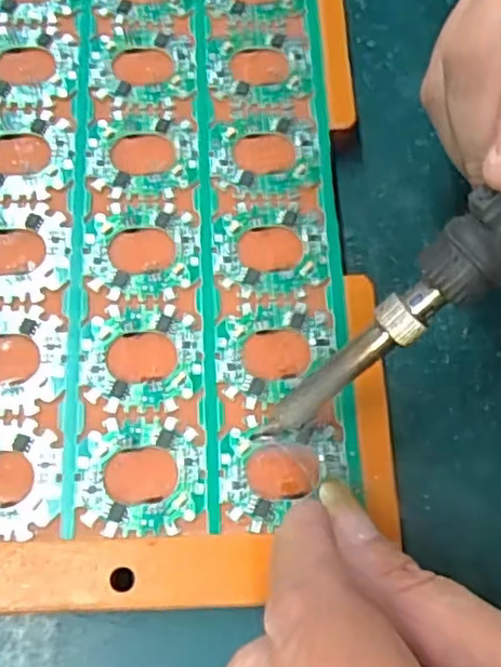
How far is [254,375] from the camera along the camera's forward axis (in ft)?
0.666

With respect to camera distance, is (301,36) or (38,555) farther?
(301,36)

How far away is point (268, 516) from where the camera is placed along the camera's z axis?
0.190 metres

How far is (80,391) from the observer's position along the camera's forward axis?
0.649 ft

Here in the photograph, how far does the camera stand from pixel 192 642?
19.3cm

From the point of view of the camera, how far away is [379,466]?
19.7cm

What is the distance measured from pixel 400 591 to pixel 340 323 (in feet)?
0.270

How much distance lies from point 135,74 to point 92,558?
155mm

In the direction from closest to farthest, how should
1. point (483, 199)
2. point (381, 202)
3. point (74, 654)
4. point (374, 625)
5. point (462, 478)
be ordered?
1. point (374, 625)
2. point (483, 199)
3. point (74, 654)
4. point (462, 478)
5. point (381, 202)

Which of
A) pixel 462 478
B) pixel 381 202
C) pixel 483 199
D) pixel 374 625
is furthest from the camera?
pixel 381 202

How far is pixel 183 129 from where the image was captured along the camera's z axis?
0.228m

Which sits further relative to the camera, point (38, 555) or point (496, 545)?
point (496, 545)

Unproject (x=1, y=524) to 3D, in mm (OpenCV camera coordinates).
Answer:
(-66, 51, 184)

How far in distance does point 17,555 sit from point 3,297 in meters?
0.074

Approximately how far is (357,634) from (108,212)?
0.474 feet

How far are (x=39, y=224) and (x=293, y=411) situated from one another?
97 mm

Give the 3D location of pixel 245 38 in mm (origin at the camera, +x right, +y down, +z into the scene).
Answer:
(-2, -101, 242)

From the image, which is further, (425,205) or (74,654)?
(425,205)

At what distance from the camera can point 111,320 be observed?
0.674 ft

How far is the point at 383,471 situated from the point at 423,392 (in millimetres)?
35

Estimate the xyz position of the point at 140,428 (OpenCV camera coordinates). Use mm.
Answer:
(-31, 27, 195)

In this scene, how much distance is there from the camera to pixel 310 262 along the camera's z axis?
215mm

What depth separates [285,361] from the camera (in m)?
0.206
